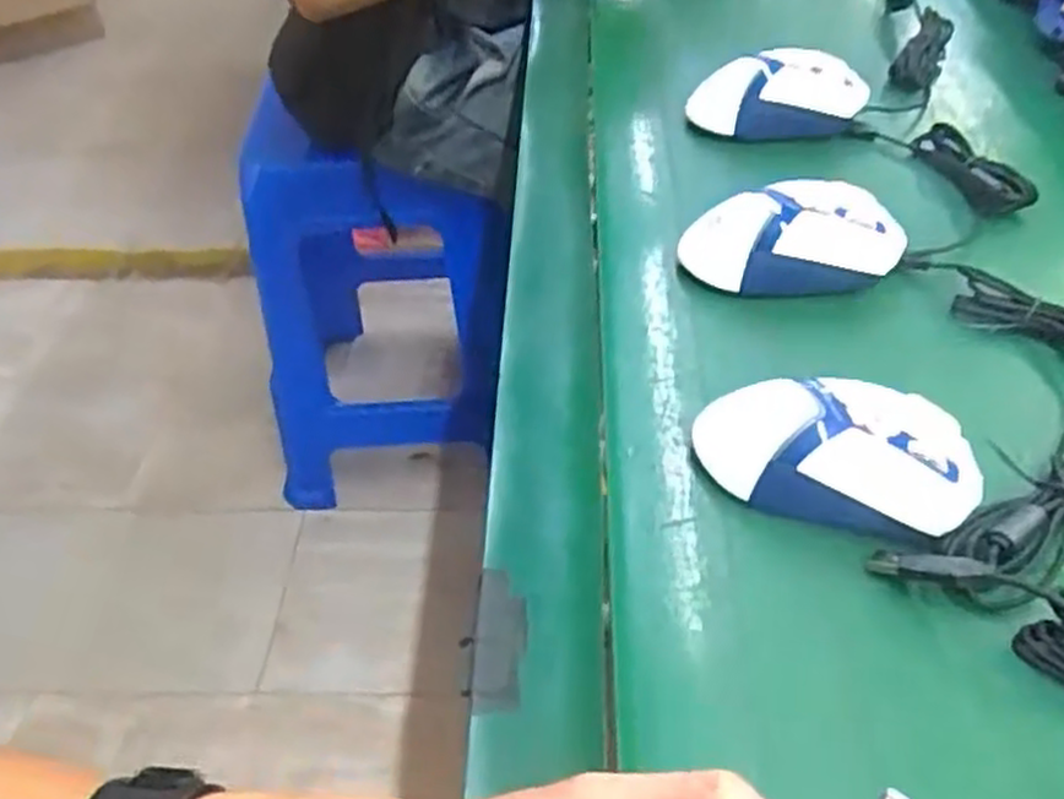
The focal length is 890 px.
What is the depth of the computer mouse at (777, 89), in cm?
64.1
